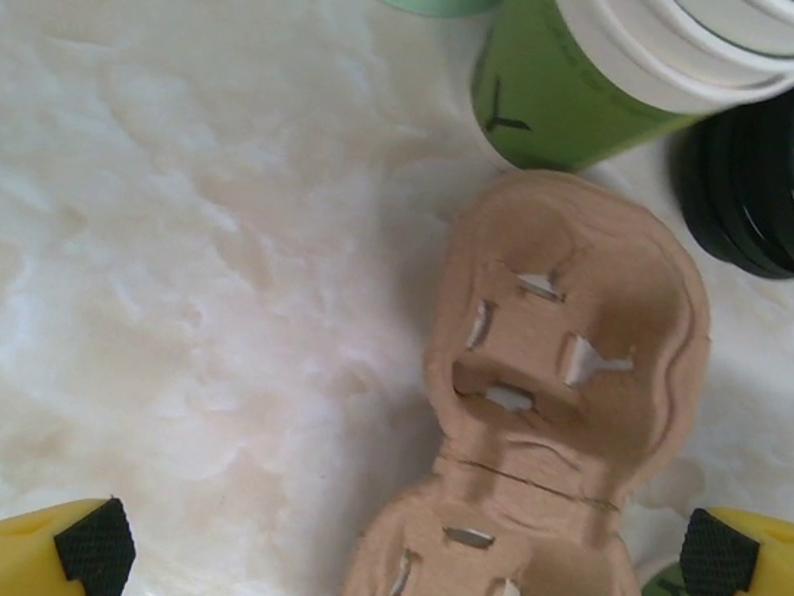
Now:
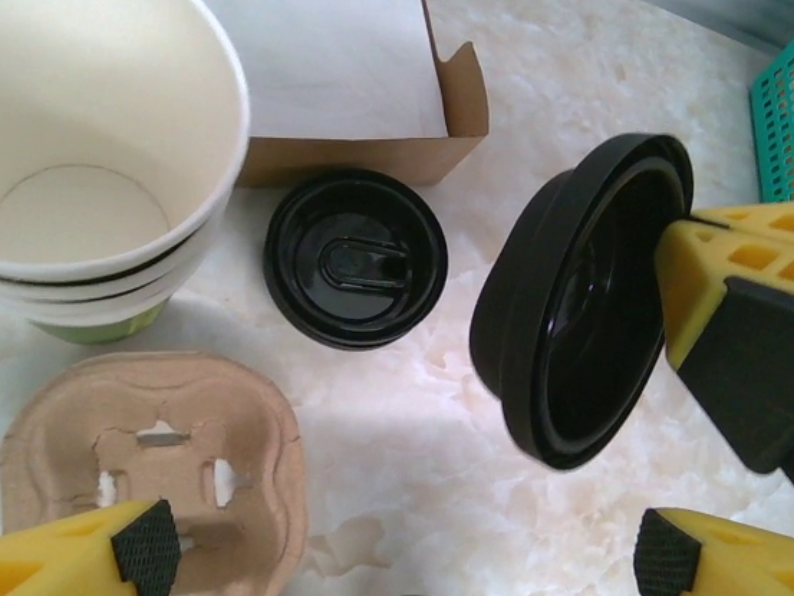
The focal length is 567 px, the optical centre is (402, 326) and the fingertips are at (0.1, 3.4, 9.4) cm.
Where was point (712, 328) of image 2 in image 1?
out of view
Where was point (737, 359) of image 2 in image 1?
out of view
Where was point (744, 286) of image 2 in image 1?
out of view
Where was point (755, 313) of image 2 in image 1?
out of view
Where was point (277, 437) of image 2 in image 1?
[686, 328]
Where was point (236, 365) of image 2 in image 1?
[671, 236]
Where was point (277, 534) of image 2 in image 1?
[652, 428]
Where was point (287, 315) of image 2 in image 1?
[698, 216]
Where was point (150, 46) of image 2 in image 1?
out of view
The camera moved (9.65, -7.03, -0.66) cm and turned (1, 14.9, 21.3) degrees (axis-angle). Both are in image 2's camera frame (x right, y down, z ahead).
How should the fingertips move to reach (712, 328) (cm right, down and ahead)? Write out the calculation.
Same point in image 1: out of view, so can't triangulate
Depth: about 14.0 cm
Right of the camera = (x - centre x) * depth / focal length = (712 - 402) * 14.0 / 567 = 7.7 cm
Down from the camera = (y - centre y) * depth / focal length = (328 - 326) * 14.0 / 567 = 0.0 cm
From the fingertips = (right, down, depth) - fingertips = (7.7, 0.0, 14.0) - (0.1, 3.4, 9.4) = (7.6, -3.4, 4.6) cm
Is that point where the fingertips would close? no
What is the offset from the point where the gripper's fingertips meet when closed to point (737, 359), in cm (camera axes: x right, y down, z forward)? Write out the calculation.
Same point in image 1: out of view, so can't triangulate
Depth: about 13.8 cm
Right of the camera = (x - centre x) * depth / focal length = (737 - 402) * 13.8 / 567 = 8.2 cm
Down from the camera = (y - centre y) * depth / focal length = (359 - 326) * 13.8 / 567 = 0.8 cm
From the fingertips = (right, down, depth) - fingertips = (8.2, 0.8, 13.8) - (0.1, 3.4, 9.4) = (8.1, -2.6, 4.4) cm
Is that point where the fingertips would close? no
